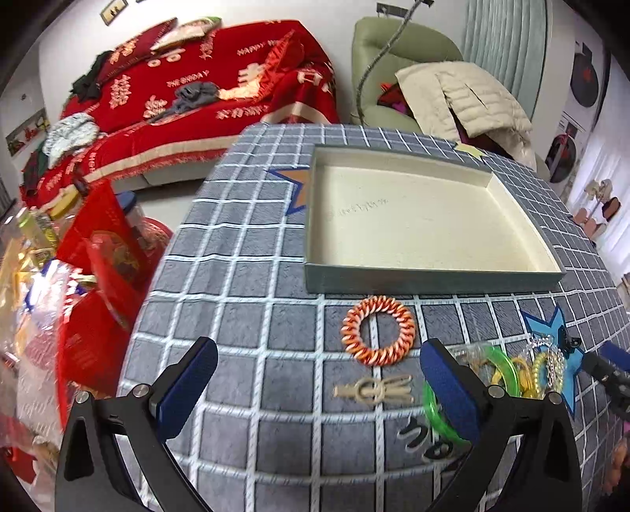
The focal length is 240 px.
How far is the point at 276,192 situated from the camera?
10.93 inches

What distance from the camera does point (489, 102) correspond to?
0.485 m

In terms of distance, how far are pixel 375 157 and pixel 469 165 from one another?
0.516 feet

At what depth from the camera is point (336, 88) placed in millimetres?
1313

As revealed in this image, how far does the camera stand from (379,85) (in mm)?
895

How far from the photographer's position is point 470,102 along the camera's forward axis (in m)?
0.511

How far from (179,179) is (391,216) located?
121.2cm

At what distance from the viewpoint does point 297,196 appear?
0.889 feet

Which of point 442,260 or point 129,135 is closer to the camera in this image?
point 442,260

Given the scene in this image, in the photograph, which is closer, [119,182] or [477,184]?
[477,184]

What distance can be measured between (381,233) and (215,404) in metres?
0.205

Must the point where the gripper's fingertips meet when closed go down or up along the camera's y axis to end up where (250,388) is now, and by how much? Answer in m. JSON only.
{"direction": "down", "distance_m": 0.044}

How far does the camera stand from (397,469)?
4.24 inches

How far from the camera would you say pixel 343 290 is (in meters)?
0.185

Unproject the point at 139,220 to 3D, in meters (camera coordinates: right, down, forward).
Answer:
(-0.385, -0.106, 0.414)

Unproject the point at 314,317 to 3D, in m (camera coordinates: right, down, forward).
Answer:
(-0.002, 0.036, 0.178)

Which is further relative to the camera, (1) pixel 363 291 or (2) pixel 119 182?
(2) pixel 119 182

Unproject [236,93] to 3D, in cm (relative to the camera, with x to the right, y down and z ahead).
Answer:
(-45.3, -98.0, 103.8)

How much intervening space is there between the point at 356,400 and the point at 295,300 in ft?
0.289

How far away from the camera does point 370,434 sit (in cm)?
12.5

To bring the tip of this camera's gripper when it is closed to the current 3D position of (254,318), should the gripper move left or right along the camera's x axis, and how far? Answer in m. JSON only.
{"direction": "left", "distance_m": 0.047}

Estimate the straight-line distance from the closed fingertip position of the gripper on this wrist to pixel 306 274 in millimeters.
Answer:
52

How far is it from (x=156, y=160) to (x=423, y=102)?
46.72 inches

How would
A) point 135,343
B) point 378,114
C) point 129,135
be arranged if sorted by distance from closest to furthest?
point 135,343, point 378,114, point 129,135

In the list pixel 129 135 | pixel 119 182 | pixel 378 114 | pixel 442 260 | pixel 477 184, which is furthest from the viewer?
pixel 119 182

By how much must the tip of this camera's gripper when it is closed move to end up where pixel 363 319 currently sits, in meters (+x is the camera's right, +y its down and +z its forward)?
(0.035, 0.003, 0.047)

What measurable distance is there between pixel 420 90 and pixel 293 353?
2.981 feet
